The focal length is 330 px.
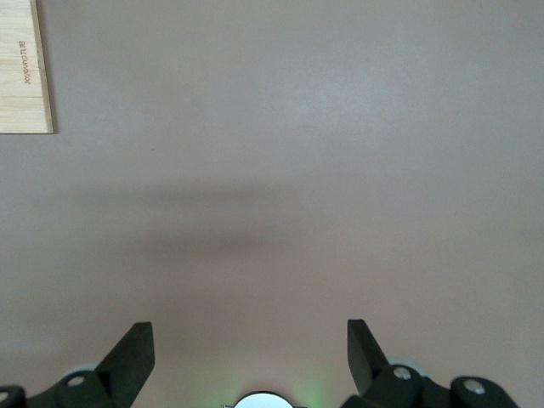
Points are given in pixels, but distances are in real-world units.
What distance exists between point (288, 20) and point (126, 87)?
310mm

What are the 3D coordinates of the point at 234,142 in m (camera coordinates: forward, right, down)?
(0.599, -0.073, -0.115)

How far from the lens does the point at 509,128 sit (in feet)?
1.88

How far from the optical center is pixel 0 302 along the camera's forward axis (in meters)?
0.68

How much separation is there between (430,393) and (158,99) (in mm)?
606

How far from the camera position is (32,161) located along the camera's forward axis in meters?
0.62

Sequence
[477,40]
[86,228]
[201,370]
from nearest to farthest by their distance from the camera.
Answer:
[477,40] < [86,228] < [201,370]

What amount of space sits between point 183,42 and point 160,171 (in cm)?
23.0

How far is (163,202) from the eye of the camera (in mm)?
626

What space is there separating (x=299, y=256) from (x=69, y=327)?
50.9 cm

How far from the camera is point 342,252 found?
0.63m

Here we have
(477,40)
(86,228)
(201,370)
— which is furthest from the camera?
(201,370)

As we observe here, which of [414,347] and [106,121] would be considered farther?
[414,347]

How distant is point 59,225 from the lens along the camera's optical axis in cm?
64.3

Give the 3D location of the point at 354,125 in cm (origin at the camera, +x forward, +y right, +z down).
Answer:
(58.4, 14.2, -14.2)

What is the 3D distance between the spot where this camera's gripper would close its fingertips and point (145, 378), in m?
0.05

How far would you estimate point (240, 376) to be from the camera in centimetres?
69.2

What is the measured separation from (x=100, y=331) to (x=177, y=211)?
1.034 feet

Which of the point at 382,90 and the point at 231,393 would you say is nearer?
the point at 382,90

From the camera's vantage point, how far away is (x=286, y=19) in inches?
21.82

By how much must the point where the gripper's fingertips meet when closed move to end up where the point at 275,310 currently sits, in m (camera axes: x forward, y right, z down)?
(0.495, 0.014, 0.151)

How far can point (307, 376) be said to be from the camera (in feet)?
2.25

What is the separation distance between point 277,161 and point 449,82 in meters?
0.33

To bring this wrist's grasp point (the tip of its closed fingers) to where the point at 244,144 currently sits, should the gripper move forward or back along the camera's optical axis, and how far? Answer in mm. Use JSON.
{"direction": "forward", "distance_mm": 435}

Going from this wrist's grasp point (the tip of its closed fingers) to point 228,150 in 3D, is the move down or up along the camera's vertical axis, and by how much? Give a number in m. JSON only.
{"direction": "up", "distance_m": 0.159}

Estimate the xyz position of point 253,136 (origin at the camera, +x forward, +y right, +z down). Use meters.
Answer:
(0.595, -0.037, -0.125)

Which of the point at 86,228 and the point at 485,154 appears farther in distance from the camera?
the point at 86,228
